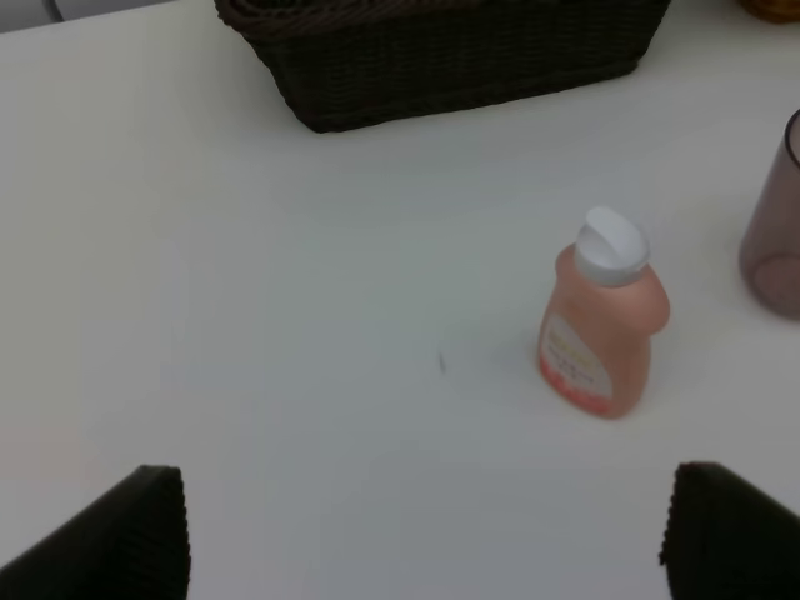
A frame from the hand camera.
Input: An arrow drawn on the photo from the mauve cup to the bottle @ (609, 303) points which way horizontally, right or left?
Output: left
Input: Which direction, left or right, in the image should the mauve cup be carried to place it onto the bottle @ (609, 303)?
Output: left
